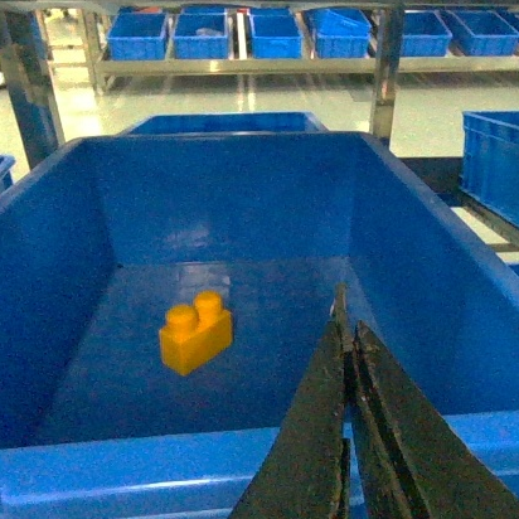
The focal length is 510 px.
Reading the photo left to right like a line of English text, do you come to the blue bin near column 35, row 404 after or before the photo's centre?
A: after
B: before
B
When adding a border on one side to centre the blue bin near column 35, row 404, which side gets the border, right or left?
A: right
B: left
B
